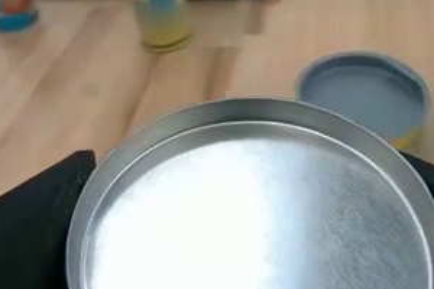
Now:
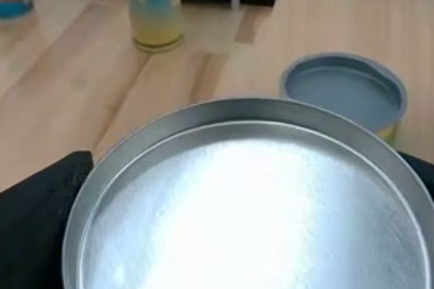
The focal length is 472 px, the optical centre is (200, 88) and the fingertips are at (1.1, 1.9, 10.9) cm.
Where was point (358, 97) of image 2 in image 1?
[379, 97]
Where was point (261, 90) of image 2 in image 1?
[273, 87]
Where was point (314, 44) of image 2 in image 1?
[325, 35]
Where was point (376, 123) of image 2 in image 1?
[401, 124]
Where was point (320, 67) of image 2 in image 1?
[337, 67]
